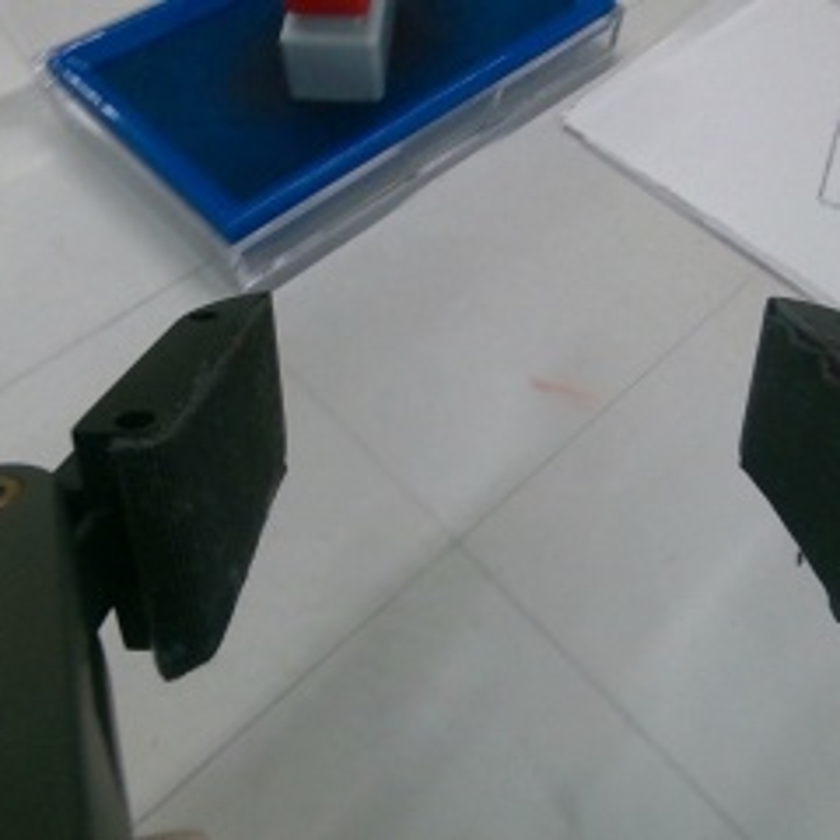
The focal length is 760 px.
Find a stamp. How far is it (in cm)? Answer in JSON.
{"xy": [337, 47], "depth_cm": 17.8}
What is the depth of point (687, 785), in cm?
12.8
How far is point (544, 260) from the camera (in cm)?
18.6
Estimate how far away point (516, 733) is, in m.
0.132
